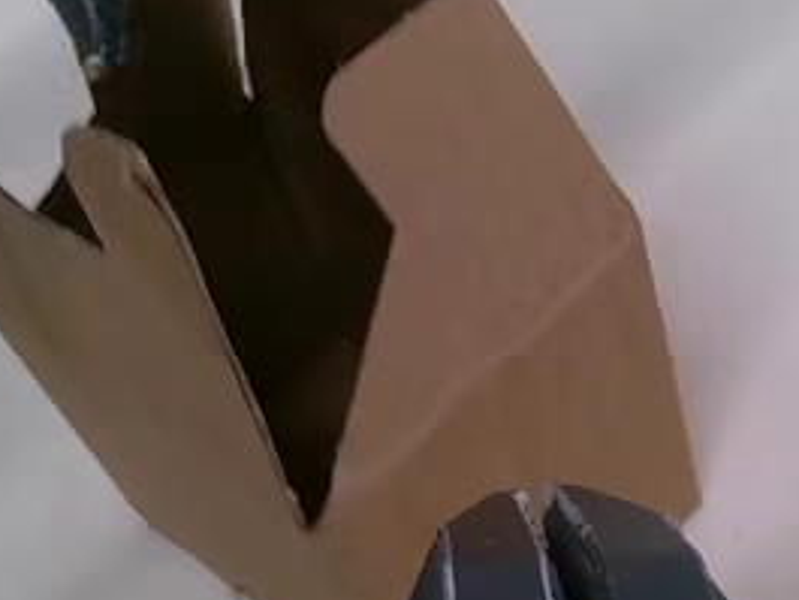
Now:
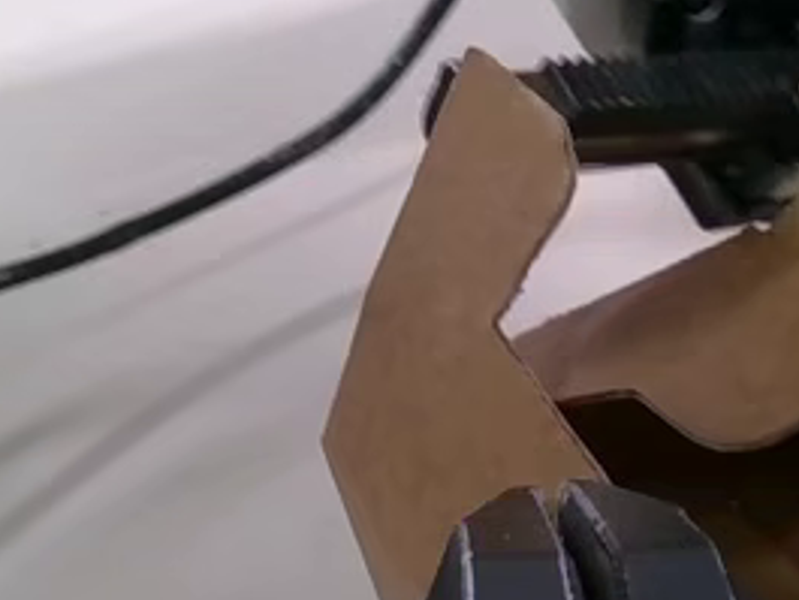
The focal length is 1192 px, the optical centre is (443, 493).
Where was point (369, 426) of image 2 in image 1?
[27, 297]
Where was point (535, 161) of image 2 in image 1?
moved
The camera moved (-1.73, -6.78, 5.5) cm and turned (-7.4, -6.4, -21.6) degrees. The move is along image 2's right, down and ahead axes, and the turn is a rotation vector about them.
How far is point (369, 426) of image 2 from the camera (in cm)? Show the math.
Same point in image 1: (27, 297)
Lens distortion: small
With the camera's turn undone = (27, 297) rotated by (7.4, 6.4, 21.6) degrees = (286, 28)
Disparity in y = 28 − 426 = -398 px
Pixels from centre = 28 − 493 = -465 px
Depth = (focal length × move down − pixels from centre × move ahead) / disparity = (1192 × (-6.78) − (-465) × 5.5) / (-398) = (-8081.76 − (-2557.5)) / (-398) = -5524.26 / (-398) = 13.9 cm
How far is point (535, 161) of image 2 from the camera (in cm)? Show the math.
Same point in image 1: it moved, so can't triangulate
Estimated depth ≈ 11.8 cm
